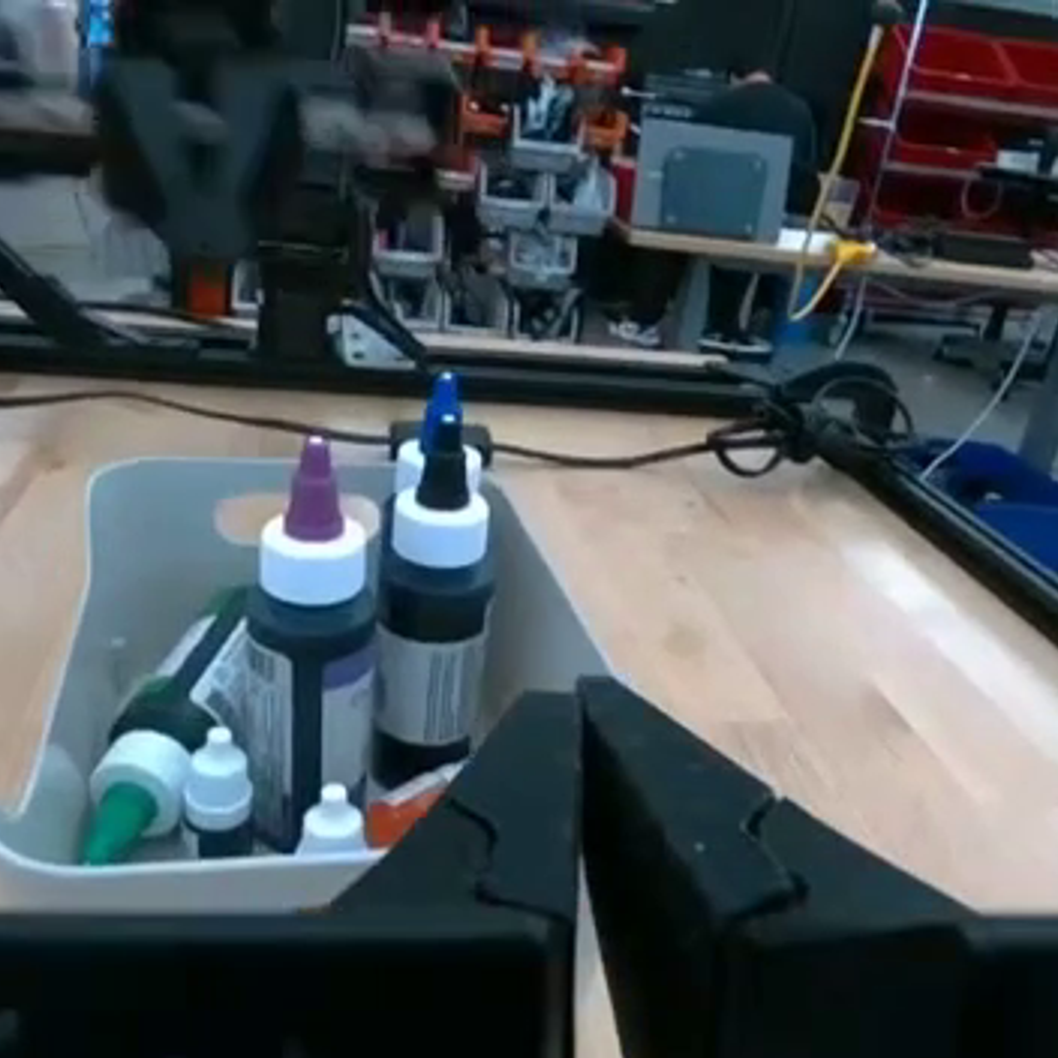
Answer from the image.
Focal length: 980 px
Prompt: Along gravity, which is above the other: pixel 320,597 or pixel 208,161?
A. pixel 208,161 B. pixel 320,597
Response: A

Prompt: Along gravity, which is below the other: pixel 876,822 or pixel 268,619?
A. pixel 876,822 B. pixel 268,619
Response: A

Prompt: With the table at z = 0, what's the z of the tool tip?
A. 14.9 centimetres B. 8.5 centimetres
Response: A

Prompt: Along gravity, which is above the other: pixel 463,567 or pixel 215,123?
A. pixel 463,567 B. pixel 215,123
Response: B

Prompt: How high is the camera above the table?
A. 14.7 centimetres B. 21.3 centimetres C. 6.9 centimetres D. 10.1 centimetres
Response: B

